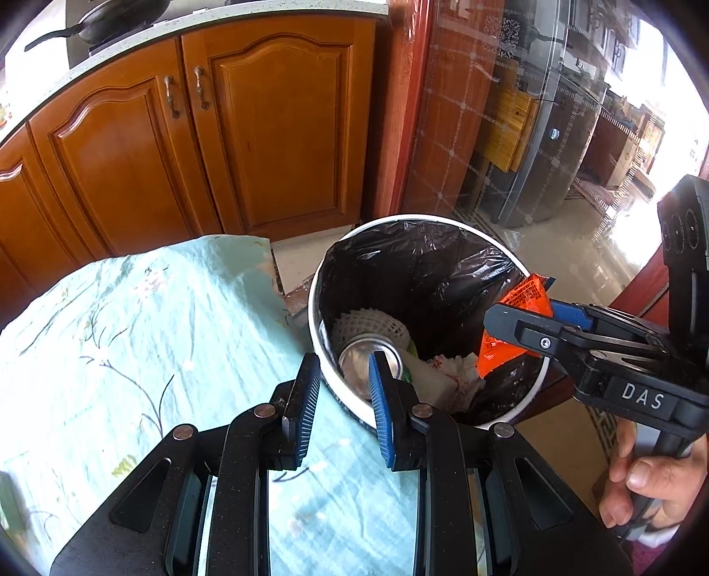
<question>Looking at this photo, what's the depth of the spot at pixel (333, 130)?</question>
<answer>About 64.3 cm.</answer>
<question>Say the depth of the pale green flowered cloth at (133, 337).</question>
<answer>About 19.8 cm.</answer>
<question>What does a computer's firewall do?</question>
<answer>Filters network traffic</answer>
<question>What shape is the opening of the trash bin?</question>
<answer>Round</answer>
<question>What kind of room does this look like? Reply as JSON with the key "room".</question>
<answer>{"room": "kitchen"}</answer>
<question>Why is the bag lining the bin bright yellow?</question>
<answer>The bag lining the bin is actually black, not yellow.</answer>
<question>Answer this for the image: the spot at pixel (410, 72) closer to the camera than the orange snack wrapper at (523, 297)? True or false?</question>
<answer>False.</answer>
